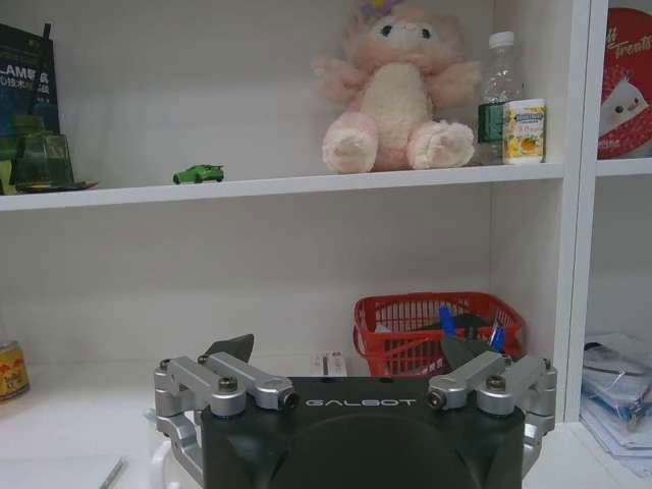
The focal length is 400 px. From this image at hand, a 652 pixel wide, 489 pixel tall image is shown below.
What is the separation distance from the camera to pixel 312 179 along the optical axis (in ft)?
1.596

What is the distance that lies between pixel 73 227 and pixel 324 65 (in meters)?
0.556

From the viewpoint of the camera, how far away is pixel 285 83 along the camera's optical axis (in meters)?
0.691

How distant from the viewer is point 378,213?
72.8cm

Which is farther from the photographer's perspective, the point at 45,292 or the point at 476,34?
the point at 45,292

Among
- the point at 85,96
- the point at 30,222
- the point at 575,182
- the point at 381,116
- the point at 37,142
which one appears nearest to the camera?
the point at 575,182

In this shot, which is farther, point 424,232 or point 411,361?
point 424,232

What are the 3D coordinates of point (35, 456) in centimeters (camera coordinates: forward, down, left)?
(53.4, 27.6, 39.1)

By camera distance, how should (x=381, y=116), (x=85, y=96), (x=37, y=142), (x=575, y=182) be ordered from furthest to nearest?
(x=85, y=96) → (x=37, y=142) → (x=381, y=116) → (x=575, y=182)

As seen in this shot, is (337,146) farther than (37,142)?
No

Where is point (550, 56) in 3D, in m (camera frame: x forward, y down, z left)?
(0.490, -0.239, -0.274)

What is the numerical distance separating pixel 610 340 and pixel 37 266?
1093 mm

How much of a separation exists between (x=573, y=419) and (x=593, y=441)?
0.039 metres

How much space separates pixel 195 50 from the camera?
2.249 feet

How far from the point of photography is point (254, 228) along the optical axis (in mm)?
742

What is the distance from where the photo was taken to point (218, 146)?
0.717m

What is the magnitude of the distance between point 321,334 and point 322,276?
0.381 ft

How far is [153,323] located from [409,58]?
2.158 ft

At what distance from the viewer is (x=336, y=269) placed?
2.465ft

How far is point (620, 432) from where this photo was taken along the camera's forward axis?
48.9 centimetres

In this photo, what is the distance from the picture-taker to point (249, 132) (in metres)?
0.710

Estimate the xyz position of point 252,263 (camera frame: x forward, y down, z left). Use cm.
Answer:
(75.5, 2.4, 14.2)

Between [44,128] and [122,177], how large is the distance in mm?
145
